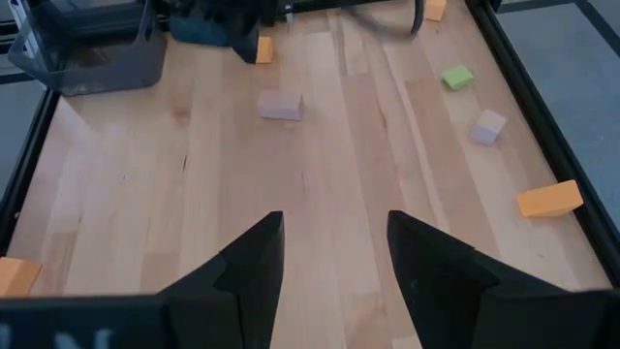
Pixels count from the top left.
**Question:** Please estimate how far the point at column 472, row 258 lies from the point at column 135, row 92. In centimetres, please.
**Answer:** 57.2 centimetres

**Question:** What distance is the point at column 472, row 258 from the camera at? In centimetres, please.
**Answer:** 7.1 centimetres

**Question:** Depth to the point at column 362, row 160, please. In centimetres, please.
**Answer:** 42.6 centimetres

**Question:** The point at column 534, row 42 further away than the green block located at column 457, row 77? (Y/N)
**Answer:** Y

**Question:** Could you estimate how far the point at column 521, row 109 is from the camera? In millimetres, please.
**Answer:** 440 millimetres

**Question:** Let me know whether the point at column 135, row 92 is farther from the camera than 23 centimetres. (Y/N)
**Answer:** Y

